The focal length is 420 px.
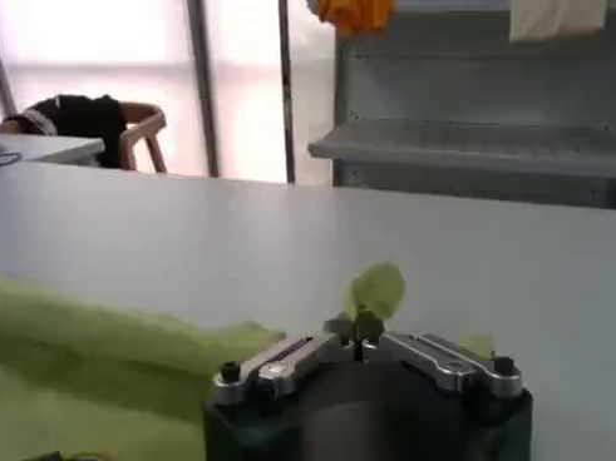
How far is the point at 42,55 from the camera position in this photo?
2179 millimetres

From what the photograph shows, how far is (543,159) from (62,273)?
100.2 cm

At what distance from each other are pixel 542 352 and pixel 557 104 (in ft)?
4.07

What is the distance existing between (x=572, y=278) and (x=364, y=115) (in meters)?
1.19

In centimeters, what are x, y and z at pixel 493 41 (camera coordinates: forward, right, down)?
(122.2, 56.5, -57.3)

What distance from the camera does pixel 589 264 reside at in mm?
361

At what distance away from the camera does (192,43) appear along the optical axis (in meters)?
1.82

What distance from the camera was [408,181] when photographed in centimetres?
145.0

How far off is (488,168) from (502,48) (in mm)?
473

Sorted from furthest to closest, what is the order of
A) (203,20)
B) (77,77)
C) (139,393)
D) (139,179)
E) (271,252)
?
1. (77,77)
2. (203,20)
3. (139,179)
4. (271,252)
5. (139,393)

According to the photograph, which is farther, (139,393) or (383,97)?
(383,97)

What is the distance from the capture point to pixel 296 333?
293 millimetres

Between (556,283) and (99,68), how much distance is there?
7.500ft

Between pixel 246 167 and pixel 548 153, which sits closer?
pixel 548 153

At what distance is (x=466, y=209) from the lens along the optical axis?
50.2 cm

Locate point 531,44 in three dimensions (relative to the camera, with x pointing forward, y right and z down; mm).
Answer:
(1191, 668, -557)

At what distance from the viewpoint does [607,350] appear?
0.26 m

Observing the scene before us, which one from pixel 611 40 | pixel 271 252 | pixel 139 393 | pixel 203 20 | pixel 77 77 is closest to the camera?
pixel 139 393

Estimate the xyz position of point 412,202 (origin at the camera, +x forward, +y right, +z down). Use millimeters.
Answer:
(533, 136, -36)

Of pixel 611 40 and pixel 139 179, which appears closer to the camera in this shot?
pixel 139 179

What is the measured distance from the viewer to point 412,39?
4.264 feet

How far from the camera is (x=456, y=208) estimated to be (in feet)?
1.67

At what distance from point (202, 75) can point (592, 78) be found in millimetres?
1498
